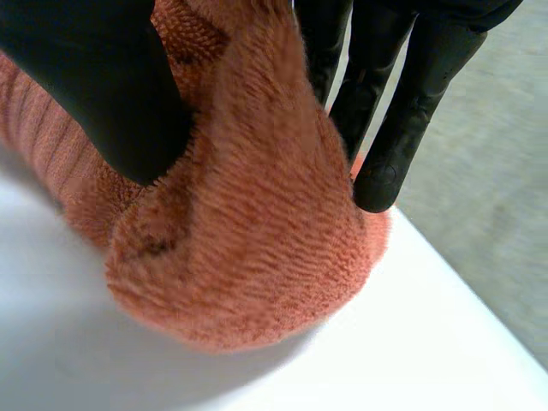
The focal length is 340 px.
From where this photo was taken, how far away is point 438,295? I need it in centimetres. Roughly 36.9cm from the viewpoint.
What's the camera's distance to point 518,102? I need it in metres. It's 0.532m away.
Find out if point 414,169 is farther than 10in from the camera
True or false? true
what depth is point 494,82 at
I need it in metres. 0.557m from the camera.
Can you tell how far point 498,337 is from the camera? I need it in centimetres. Point 498,337 sits about 41.8cm away.
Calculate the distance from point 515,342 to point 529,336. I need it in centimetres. Roughly 3.8cm in a straight line.
